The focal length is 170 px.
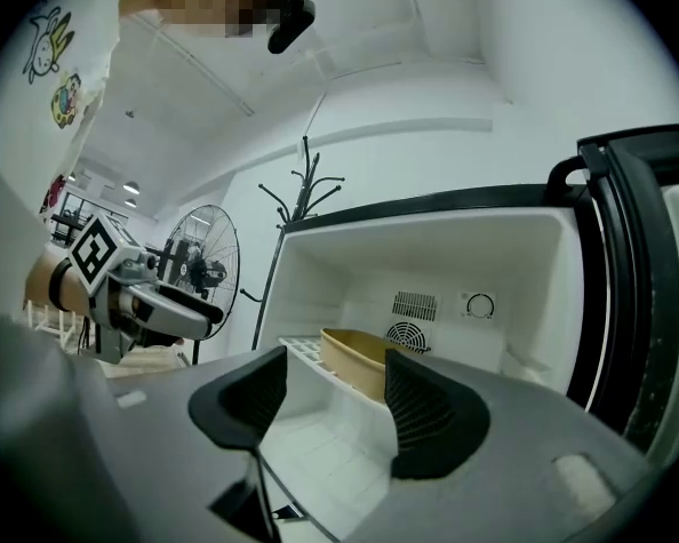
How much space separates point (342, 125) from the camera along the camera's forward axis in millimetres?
961

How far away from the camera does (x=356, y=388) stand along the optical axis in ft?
0.626

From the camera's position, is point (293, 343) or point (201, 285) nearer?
point (293, 343)

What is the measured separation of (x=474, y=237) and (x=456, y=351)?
0.712ft

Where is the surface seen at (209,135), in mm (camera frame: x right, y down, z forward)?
(-2432, -2562, 2230)

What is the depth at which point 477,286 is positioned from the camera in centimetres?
25.6

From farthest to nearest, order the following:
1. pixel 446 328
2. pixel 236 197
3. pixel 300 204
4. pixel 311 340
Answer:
pixel 236 197 > pixel 300 204 > pixel 311 340 > pixel 446 328

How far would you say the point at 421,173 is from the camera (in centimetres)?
71.8

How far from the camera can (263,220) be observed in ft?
3.656

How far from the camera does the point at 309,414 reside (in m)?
0.358

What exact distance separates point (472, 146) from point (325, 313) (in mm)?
1034

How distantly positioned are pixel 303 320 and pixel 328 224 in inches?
8.50

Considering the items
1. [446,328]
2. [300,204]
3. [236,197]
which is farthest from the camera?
[236,197]

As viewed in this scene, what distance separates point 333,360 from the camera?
23.4 centimetres

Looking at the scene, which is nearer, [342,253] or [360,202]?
[342,253]

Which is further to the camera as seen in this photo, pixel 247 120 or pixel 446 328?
pixel 247 120

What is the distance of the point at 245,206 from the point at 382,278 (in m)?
1.376

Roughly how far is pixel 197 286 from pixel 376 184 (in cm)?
113.0

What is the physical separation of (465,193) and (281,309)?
323mm

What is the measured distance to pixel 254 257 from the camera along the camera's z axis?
1.061 metres

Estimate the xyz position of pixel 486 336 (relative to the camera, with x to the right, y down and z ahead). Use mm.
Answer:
(240, 108, 227)

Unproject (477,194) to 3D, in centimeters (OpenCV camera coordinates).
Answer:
(11.4, -6.2, 11.5)

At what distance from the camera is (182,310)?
0.134 meters
